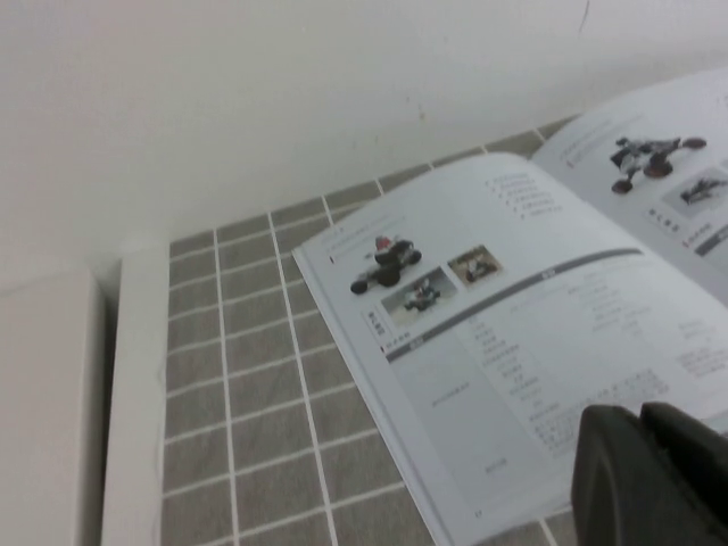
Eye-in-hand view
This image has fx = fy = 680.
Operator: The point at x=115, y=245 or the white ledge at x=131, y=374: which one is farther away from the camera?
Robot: The point at x=115, y=245 is further away.
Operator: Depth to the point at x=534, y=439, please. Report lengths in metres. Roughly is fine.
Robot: Somewhere near 0.37m.
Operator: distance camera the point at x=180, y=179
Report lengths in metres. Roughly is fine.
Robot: I'd say 0.55m.
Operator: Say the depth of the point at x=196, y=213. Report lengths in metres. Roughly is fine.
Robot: The camera is 0.58m from the point at x=196, y=213.
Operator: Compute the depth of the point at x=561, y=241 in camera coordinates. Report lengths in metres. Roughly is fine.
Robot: The point at x=561, y=241 sits about 0.47m away.
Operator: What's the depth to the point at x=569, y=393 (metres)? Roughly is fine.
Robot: Depth: 0.38m.
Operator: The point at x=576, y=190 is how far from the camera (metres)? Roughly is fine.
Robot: About 0.53m.
